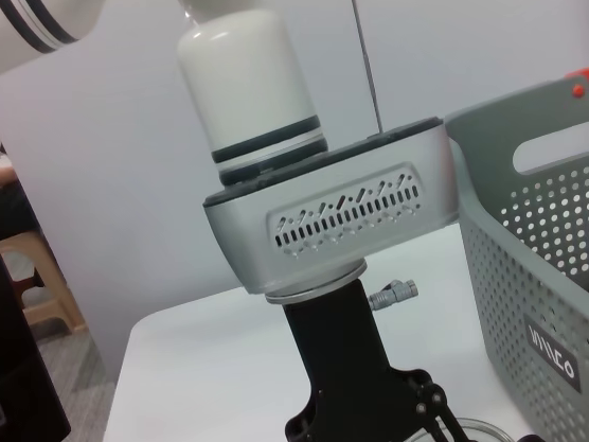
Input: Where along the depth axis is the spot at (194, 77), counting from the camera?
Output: I'd say 30.8 cm.
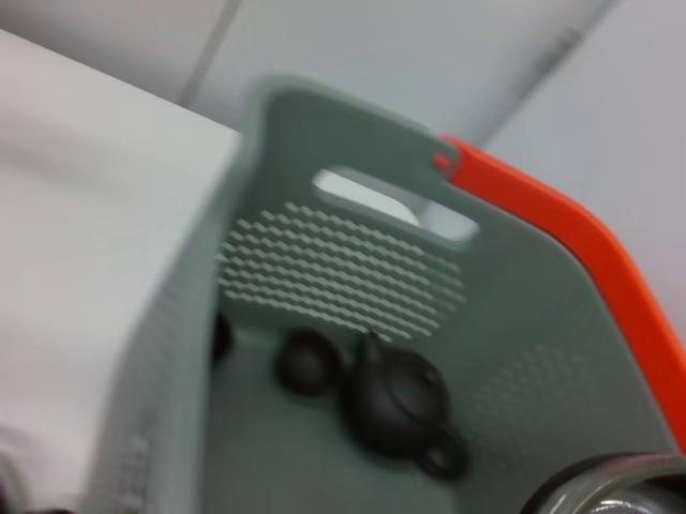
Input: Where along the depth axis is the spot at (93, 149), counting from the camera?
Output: I'd say 48.1 cm.
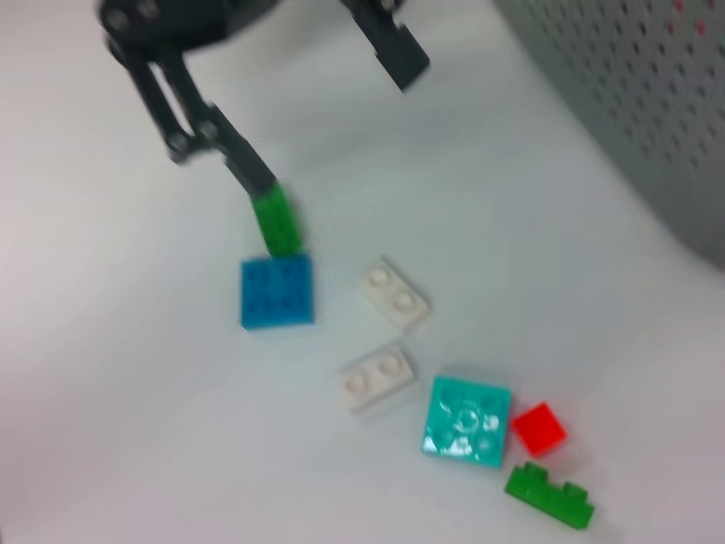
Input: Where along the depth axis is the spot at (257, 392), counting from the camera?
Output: I'd say 29.5 cm.
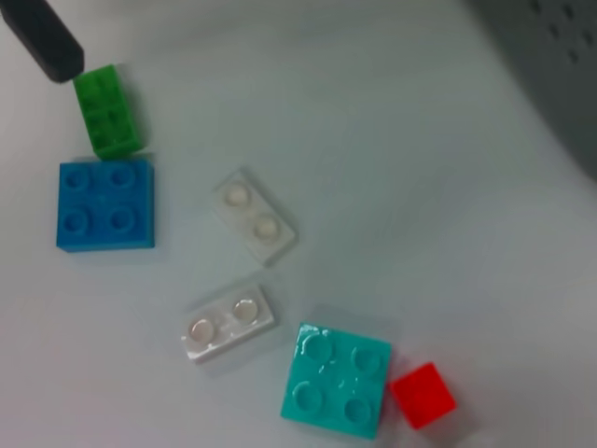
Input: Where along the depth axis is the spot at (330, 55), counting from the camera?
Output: I'd say 22.0 cm.
